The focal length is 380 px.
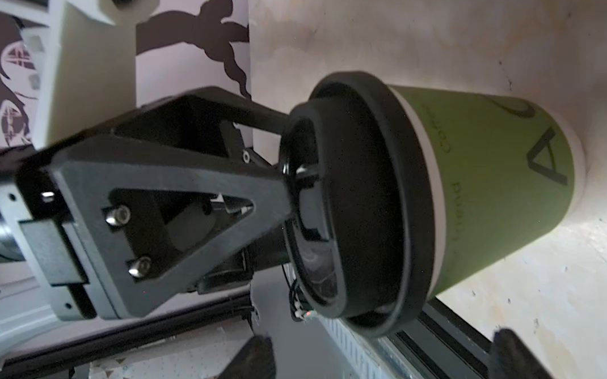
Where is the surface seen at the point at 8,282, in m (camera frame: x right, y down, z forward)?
(-0.277, 0.079, 0.451)

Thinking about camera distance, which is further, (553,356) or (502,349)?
(553,356)

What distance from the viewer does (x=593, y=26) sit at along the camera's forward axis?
137mm

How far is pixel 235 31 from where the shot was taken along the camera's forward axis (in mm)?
726

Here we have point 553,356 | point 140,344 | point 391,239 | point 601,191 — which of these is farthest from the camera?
point 140,344

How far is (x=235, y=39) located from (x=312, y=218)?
0.662 m

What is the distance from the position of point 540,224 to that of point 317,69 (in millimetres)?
319

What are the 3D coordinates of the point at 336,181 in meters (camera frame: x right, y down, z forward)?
(0.010, -0.003, 0.112)

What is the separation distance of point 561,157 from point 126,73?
200mm

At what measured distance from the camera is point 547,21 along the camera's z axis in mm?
156

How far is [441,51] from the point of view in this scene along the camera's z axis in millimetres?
228

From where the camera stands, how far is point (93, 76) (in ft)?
0.599

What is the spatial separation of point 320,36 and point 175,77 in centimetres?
39.8

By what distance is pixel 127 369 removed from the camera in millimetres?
751

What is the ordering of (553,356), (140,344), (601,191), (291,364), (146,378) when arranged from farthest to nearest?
(140,344) > (146,378) > (291,364) > (553,356) > (601,191)

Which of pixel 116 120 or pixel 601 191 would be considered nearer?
pixel 601 191

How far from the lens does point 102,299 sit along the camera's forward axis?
0.576 feet

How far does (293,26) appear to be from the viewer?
1.530ft

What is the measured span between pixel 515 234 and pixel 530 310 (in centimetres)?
8.6

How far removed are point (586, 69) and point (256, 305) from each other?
2.443ft

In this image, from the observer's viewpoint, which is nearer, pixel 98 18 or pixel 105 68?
pixel 98 18

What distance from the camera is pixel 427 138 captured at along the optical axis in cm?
11.2

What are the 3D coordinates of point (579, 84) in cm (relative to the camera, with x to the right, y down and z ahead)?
(12.3, -4.3, 14.7)
